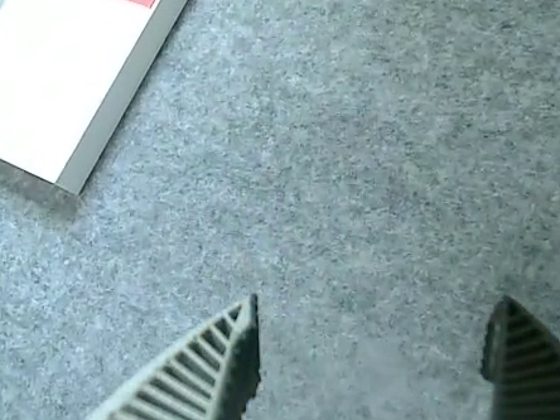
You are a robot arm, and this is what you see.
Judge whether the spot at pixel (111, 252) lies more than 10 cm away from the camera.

Yes.

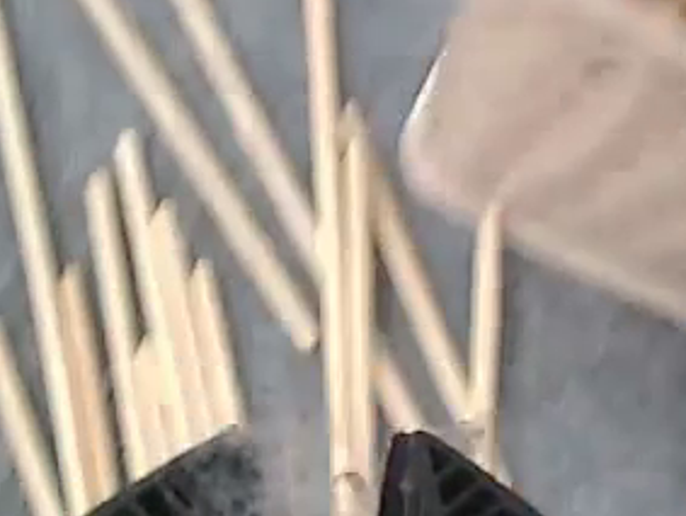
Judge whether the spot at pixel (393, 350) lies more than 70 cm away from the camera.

No.

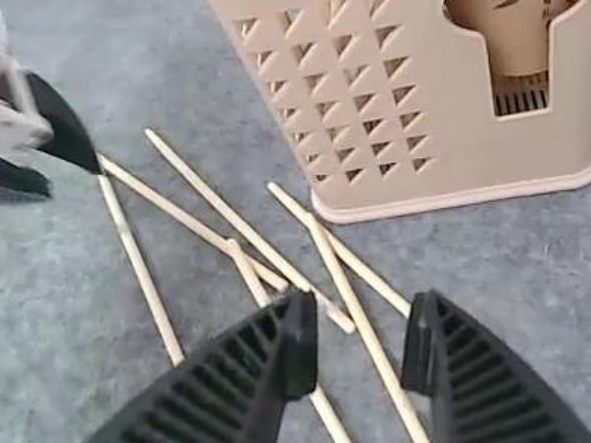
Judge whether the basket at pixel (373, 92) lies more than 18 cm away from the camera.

Yes.

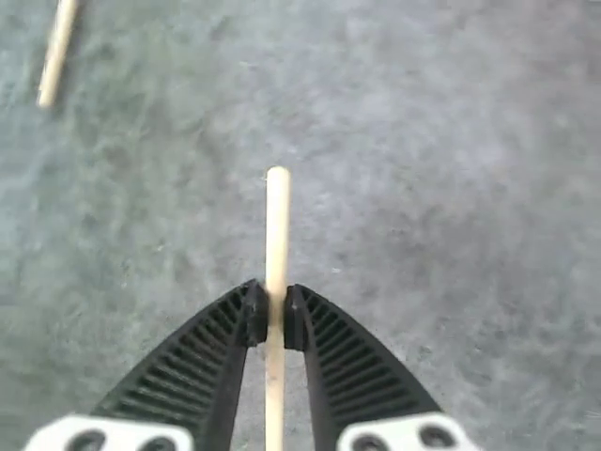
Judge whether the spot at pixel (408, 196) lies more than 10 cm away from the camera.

Yes.

